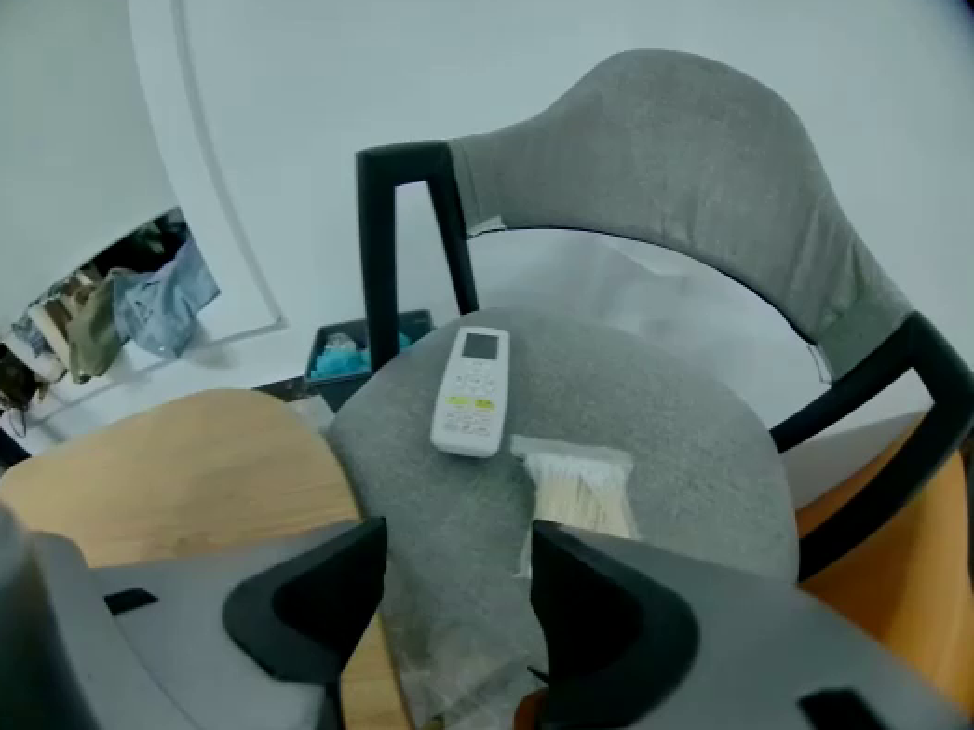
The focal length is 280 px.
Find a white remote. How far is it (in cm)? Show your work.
Location: (470, 392)
Endpoints: (439, 387), (507, 396)
Apparent span = √((507 − 439)² + (396 − 387)²) = 69 px
Physical span ≈ 5.5 cm
Distance from the camera = focal length × physical span ÷ apparent span = 280 × 5.5 ÷ 69 = 22.3 cm
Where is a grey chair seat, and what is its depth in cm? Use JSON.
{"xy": [684, 440], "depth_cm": 21.0}
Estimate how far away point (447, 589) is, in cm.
14.6
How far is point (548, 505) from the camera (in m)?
0.156
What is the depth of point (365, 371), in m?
0.514
